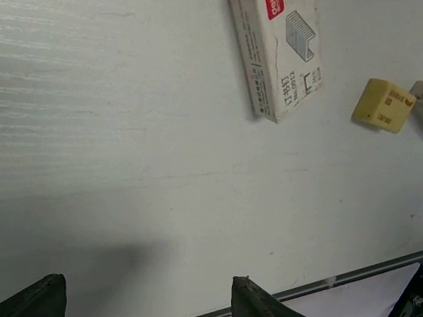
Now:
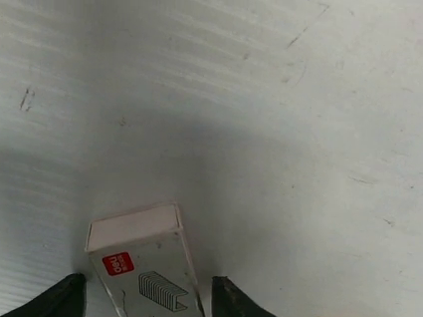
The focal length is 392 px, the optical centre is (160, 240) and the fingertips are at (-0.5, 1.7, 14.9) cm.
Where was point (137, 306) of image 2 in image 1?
[284, 59]
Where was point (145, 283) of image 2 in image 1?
[289, 27]
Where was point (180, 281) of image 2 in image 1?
[311, 20]
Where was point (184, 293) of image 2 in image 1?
[313, 35]
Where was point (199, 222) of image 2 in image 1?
out of view
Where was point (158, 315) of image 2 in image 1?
[296, 69]
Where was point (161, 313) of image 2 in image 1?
[298, 66]
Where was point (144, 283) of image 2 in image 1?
[289, 27]
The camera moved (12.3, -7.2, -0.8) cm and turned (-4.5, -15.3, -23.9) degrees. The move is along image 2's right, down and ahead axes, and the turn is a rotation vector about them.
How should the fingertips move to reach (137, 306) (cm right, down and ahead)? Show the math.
In image 1: (284, 59)
Lens distortion: small
With the camera's turn undone = (284, 59) rotated by (4.5, 15.3, 23.9) degrees = (506, 92)
Disparity in x = 506 - 137 = 369 px
Pixels from centre = 506 - 160 = 346 px
Depth = (focal length * move right - pixels from centre * move ahead) / disparity = (392 * 12.3 - 346 * (-0.8)) / 369 = (4821.6 - (-276.8)) / 369 = 5098.4 / 369 = 13.8 cm
Right of the camera = (x - centre x) * depth / focal length = (137 - 160) * 13.8 / 392 = -0.8 cm
Down from the camera = (y - centre y) * depth / focal length = (306 - 240) * 13.8 / 392 = 2.3 cm
Offset = (right, down, depth) - fingertips = (-0.8, 2.3, 13.8) - (-0.5, 1.7, 14.9) = (-0.3, 0.6, -1.1) cm
Between the fingers? yes
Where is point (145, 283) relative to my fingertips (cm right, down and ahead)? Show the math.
In image 1: (289, 27)
Lens distortion: small
With the camera's turn undone = (289, 27) rotated by (4.5, 15.3, 23.9) degrees = (533, 56)
Disparity in x = 533 - 145 = 388 px
Pixels from centre = 533 - 160 = 373 px
Depth = (focal length * move right - pixels from centre * move ahead) / disparity = (392 * 12.3 - 373 * (-0.8)) / 388 = (4821.6 - (-298.4)) / 388 = 5120 / 388 = 13.2 cm
Right of the camera = (x - centre x) * depth / focal length = (145 - 160) * 13.2 / 392 = -0.5 cm
Down from the camera = (y - centre y) * depth / focal length = (283 - 240) * 13.2 / 392 = 1.4 cm
Offset = (right, down, depth) - fingertips = (-0.5, 1.4, 13.2) - (-0.5, 1.7, 14.9) = (0.0, -0.3, -1.7) cm
Between the fingers? maybe
